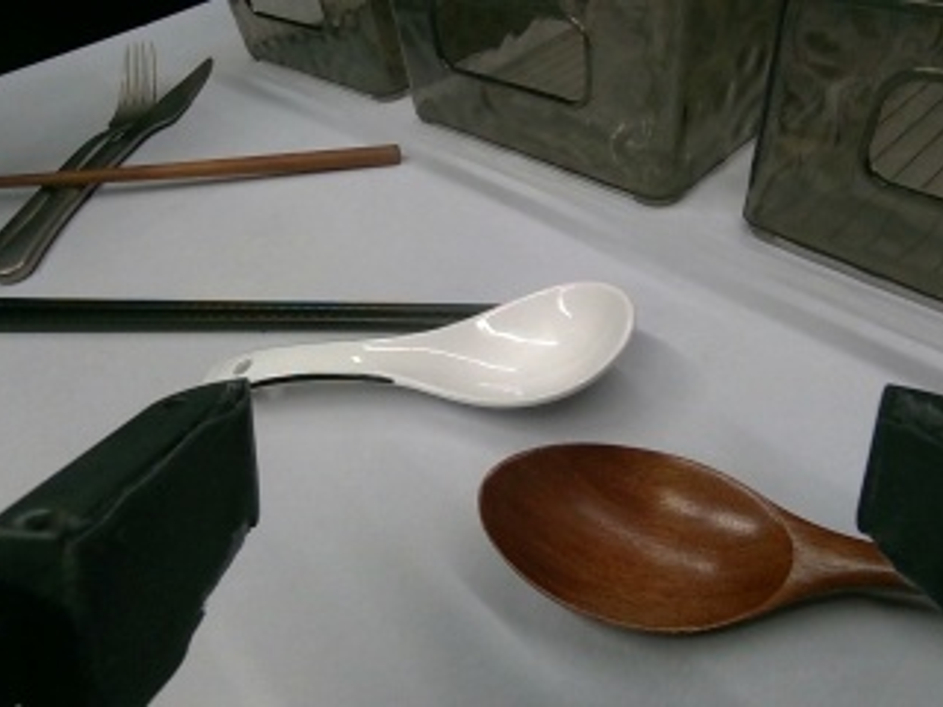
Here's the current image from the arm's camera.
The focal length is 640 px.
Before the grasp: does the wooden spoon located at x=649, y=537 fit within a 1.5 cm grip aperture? No
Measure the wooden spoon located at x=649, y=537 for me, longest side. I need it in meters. 0.076 m.
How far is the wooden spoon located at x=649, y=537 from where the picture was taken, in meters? 0.136 m from the camera.
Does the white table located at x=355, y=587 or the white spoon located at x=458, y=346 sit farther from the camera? The farther one is the white spoon.
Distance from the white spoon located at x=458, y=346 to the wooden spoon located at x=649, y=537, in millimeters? Just about 76 mm.
